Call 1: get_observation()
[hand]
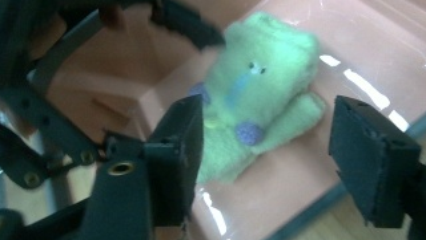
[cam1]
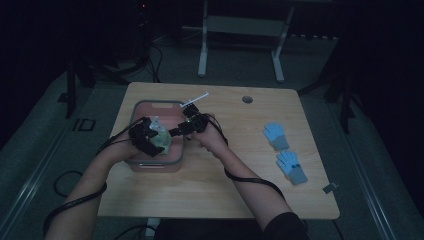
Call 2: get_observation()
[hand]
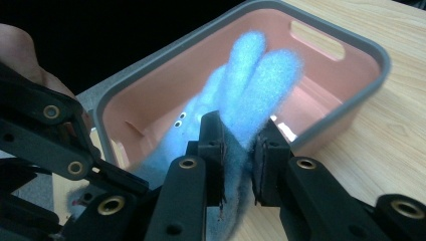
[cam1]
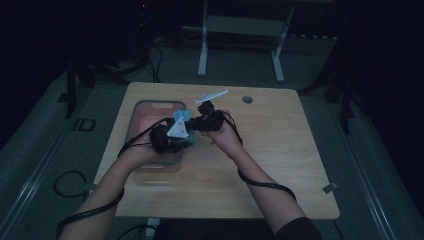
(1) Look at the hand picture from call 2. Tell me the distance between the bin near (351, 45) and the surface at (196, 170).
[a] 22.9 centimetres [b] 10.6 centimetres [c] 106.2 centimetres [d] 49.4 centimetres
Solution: a
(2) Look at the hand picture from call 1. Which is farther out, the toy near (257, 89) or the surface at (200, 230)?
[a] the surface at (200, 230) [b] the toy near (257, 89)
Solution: a
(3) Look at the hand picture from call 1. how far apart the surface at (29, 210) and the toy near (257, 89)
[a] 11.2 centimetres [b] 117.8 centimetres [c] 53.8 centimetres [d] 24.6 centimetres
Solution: d
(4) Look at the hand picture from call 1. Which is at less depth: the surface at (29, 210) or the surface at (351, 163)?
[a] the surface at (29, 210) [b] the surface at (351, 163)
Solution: b
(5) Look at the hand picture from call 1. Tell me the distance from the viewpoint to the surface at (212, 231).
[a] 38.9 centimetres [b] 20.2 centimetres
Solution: b
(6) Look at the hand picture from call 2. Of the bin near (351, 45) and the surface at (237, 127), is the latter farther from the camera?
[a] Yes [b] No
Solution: b
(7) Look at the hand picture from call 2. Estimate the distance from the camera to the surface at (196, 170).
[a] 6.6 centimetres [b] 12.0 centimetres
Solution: a
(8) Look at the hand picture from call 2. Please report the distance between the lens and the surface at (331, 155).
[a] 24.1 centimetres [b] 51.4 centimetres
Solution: a
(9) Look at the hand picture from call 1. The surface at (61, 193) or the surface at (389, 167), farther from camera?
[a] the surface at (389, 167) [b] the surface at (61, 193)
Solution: b
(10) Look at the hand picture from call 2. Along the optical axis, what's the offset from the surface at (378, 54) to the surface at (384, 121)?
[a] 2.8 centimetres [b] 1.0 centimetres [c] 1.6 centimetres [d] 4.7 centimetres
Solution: d
